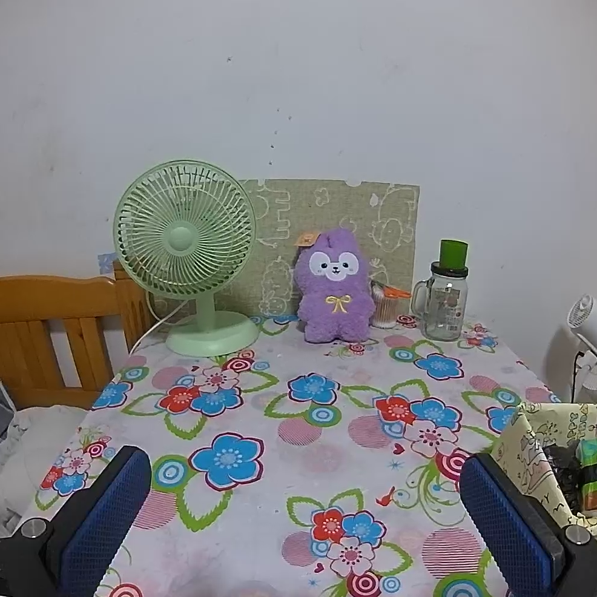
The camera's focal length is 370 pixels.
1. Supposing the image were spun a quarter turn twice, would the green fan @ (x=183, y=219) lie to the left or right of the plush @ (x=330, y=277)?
right
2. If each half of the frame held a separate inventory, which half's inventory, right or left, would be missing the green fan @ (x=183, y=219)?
right
